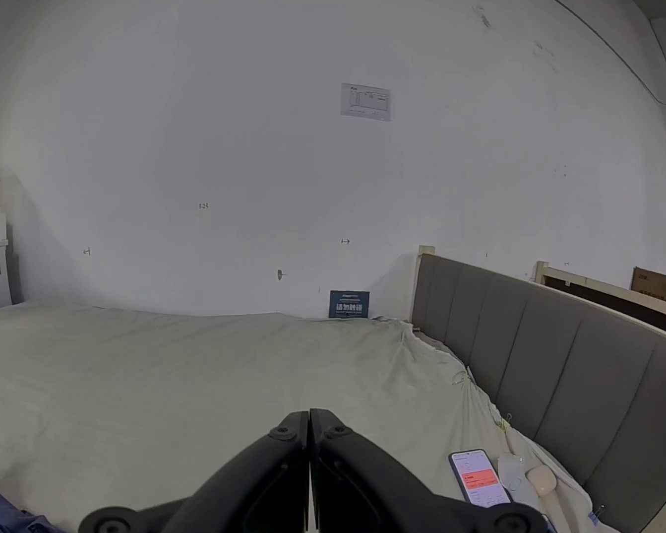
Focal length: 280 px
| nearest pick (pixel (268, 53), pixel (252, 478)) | Pixel (252, 478) |
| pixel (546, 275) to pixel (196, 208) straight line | 1838 millimetres |
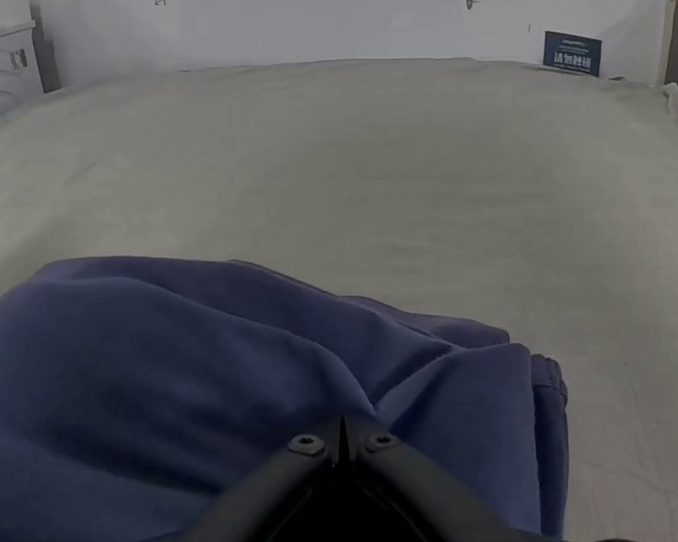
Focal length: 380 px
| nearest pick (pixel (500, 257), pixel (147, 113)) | Pixel (500, 257) |
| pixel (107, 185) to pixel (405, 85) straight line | 455 millimetres |
